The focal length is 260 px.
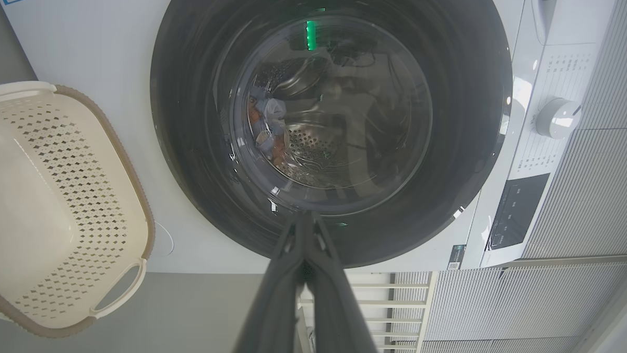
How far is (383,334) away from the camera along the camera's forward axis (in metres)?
1.566

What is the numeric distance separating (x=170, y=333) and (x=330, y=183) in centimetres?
59.0

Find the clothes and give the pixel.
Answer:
[269,129]

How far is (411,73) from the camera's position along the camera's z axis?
32.3cm

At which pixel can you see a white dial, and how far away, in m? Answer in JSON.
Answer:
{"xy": [557, 117], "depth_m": 0.315}

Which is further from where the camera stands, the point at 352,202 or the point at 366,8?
the point at 352,202

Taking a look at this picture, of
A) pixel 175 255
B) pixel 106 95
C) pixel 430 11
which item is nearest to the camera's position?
pixel 430 11

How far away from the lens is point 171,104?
0.321 m

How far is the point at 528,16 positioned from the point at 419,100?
143mm

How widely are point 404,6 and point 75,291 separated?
1.856 ft

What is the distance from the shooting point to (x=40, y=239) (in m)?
0.370

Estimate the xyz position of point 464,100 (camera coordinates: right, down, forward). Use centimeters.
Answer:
(18.5, -9.3, 30.7)

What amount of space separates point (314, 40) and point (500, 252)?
47.0cm

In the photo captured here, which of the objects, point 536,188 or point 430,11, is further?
point 536,188

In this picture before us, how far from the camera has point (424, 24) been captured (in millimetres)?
278

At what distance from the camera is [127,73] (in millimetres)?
338

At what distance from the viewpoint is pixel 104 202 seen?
0.411 m

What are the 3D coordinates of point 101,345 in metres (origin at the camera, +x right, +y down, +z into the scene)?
(-0.392, 0.313, 0.449)

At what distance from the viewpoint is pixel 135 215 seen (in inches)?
16.53
